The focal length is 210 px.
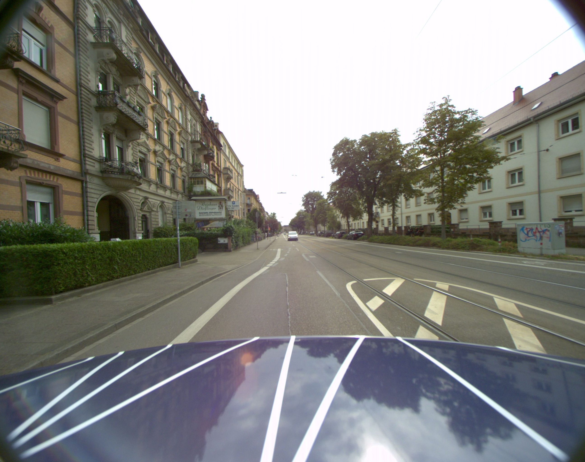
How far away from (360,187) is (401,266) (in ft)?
60.9

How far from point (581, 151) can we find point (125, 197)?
31919 millimetres

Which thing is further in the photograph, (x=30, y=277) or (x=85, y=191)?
(x=85, y=191)

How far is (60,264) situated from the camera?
15.2 ft

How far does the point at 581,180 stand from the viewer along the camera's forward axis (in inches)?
583

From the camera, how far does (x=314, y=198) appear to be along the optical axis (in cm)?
6511

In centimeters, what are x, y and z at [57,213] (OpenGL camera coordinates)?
(-1104, 91, -960)

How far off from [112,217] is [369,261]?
17.3m

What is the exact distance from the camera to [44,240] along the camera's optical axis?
7.40 m

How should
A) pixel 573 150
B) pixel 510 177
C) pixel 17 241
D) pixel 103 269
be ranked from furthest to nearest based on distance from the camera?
pixel 510 177
pixel 573 150
pixel 17 241
pixel 103 269

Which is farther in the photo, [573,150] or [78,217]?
[573,150]

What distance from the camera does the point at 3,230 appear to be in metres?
6.94

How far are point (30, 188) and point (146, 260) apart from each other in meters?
6.84

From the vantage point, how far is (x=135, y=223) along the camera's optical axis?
1444 centimetres

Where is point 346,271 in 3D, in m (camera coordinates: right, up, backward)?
(2.16, -1.54, -8.40)

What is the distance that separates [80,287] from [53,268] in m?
0.80

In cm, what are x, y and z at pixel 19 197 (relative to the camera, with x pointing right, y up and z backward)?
(-1094, 145, -818)

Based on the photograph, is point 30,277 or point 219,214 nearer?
point 30,277

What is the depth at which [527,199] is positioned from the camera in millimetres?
18071

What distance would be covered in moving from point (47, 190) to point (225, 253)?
9907mm

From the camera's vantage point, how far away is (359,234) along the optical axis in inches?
1237

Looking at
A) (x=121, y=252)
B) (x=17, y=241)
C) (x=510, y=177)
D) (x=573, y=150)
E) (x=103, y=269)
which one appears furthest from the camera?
(x=510, y=177)

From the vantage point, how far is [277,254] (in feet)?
50.8
